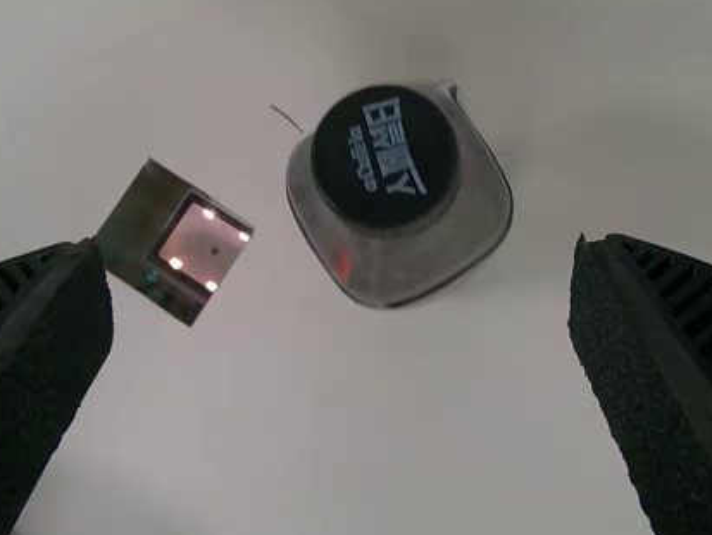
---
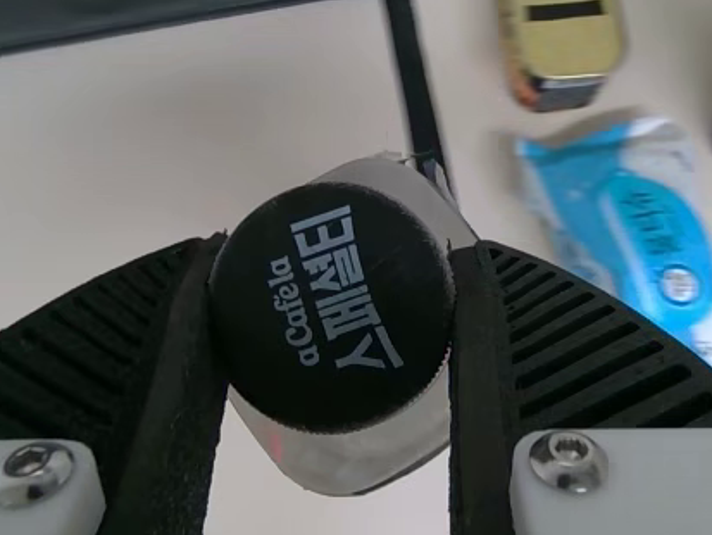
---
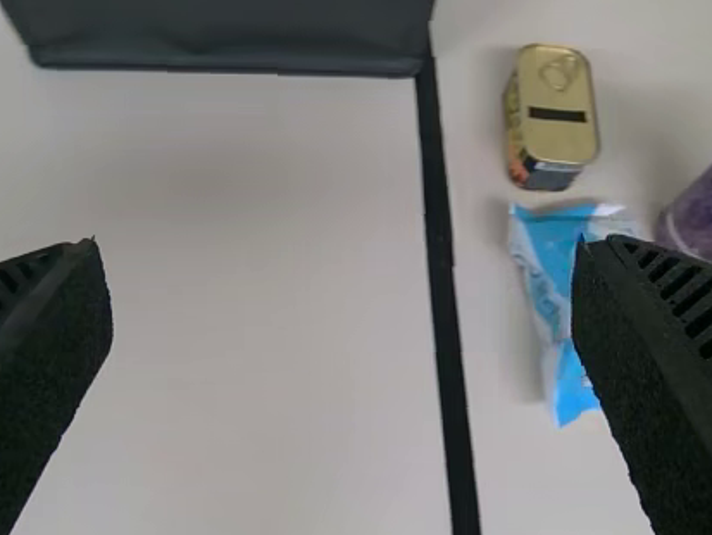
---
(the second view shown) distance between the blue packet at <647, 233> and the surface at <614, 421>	247 mm
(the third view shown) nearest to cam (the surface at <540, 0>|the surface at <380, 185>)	the surface at <380, 185>
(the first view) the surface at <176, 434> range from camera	337 mm
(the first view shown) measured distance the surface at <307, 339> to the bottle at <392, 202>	175 mm
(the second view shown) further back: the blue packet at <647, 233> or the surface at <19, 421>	the blue packet at <647, 233>
